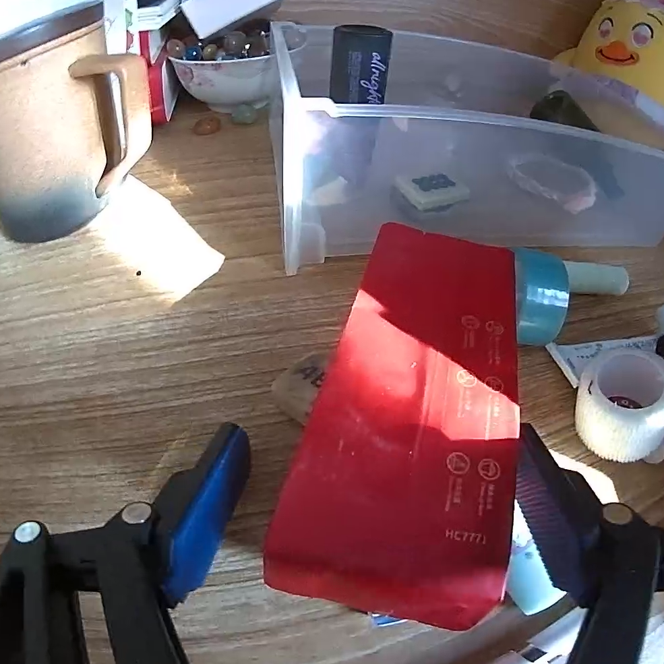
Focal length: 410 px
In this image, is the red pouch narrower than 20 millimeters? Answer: No.
